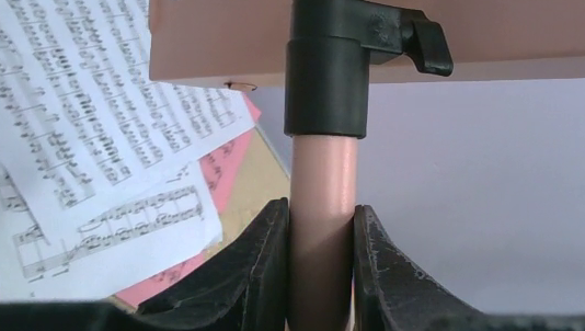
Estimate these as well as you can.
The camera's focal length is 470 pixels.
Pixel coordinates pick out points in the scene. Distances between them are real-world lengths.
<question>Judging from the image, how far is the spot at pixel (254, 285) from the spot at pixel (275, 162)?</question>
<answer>roughly 538 millimeters</answer>
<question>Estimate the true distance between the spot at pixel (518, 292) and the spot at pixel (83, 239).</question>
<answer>roughly 615 millimeters</answer>
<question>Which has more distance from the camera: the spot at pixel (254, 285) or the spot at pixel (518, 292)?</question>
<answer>the spot at pixel (518, 292)</answer>
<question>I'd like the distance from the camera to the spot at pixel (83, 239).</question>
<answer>roughly 370 millimeters</answer>
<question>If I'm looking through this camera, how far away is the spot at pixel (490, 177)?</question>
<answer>roughly 614 millimeters</answer>
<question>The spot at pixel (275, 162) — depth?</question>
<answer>roughly 621 millimeters</answer>
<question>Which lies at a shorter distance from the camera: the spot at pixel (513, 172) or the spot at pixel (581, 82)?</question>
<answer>the spot at pixel (581, 82)</answer>
